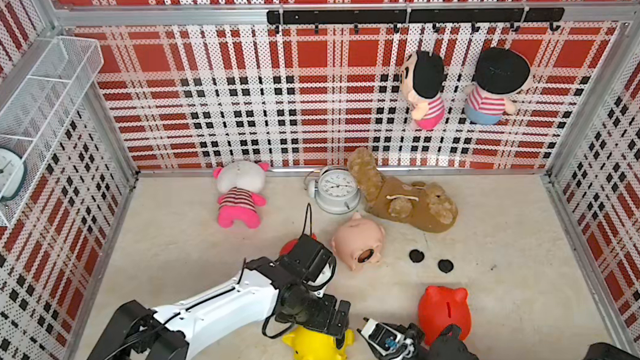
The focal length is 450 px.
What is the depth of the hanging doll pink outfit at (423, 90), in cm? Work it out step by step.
True size ≈ 16.6 cm
Opposite edges: (423, 51), (423, 128)
Apparent size = 128 - 51 = 77 px
Depth = focal length * true size / apparent size = 450 * 16.6 / 77 = 97.0 cm
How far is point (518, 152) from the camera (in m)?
1.235
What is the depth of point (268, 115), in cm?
115.8
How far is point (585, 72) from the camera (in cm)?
104.5
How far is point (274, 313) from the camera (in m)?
0.649
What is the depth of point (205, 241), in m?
1.096
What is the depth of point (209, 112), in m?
1.140
